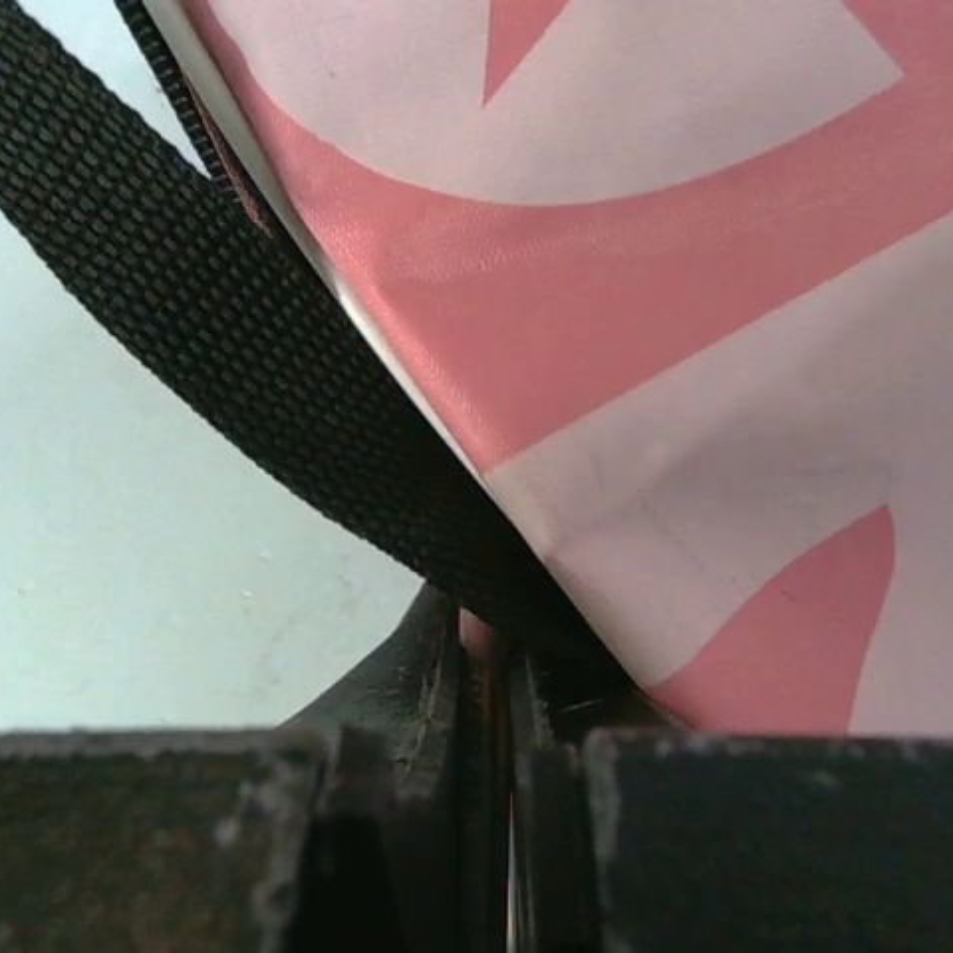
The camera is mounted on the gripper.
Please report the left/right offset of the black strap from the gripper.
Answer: Left 3 cm.
